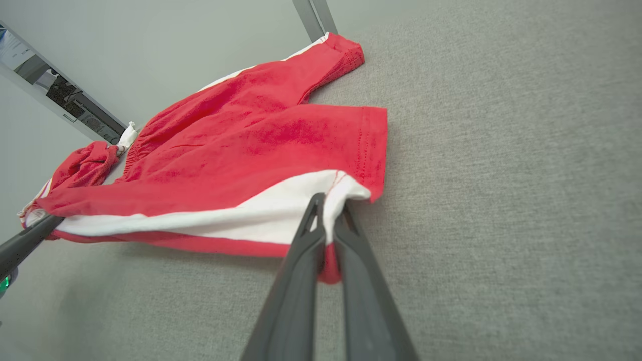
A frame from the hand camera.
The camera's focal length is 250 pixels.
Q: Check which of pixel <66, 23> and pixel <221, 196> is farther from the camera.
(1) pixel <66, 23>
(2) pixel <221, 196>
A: 1
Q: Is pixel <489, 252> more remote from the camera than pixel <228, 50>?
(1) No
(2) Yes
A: 1
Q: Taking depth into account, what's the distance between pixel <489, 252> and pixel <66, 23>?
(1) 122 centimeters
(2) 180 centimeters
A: 1
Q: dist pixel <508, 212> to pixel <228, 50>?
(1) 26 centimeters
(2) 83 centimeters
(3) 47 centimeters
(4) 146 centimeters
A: 2
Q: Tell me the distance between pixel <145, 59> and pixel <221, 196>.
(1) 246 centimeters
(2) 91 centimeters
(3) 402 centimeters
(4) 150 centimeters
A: 2
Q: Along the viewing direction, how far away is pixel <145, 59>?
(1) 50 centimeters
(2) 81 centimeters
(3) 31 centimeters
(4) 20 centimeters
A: 2
